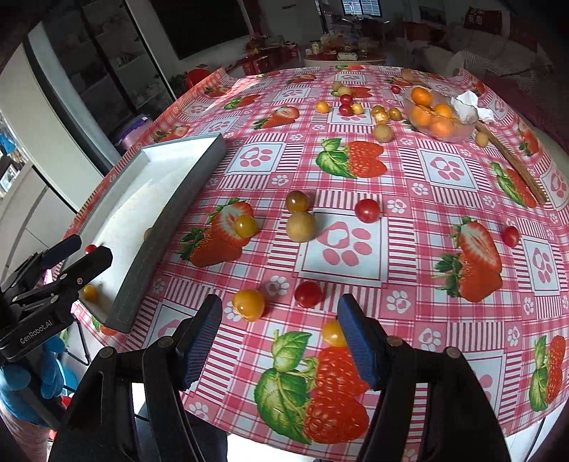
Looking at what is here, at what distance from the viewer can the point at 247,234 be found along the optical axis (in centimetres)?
20.0

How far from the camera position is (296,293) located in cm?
15.3

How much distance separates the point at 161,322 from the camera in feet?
0.590

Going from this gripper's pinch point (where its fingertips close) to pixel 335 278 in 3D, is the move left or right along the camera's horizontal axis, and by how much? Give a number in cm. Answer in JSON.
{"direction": "right", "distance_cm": 4.3}

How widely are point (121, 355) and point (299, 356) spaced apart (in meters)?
0.116

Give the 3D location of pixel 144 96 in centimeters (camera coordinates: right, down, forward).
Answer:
(-118.5, -129.3, 134.1)

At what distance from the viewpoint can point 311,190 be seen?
223 mm

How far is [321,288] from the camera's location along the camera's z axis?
165 mm

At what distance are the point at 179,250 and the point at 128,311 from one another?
0.292ft

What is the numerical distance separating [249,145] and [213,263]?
19.4cm

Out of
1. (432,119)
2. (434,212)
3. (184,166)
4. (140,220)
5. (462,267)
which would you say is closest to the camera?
(462,267)

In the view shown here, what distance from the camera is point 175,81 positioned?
156.9 centimetres

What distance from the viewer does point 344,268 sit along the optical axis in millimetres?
170

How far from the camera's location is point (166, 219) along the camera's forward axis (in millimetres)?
219

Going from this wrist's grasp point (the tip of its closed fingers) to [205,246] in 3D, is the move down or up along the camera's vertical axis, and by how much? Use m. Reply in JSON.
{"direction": "up", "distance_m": 0.033}

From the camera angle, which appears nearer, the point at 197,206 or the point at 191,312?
the point at 191,312

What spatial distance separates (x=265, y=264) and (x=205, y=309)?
98mm

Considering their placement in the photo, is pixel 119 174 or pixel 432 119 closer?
pixel 432 119

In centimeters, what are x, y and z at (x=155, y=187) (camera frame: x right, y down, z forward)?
(-19.7, -8.9, 30.4)

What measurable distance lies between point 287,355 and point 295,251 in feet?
0.288

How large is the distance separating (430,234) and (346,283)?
0.304ft

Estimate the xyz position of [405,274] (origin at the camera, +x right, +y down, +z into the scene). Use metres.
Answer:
(0.101, 0.026, 0.152)

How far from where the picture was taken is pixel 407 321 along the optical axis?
0.437 ft

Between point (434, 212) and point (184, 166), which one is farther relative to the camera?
point (184, 166)

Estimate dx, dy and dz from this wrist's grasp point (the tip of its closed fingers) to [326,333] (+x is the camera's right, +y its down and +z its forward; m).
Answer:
(0.030, 0.023, 0.004)

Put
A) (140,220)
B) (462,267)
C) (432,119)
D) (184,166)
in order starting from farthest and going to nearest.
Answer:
(184,166) → (140,220) → (432,119) → (462,267)

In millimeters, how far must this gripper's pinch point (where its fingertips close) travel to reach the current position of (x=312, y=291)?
30
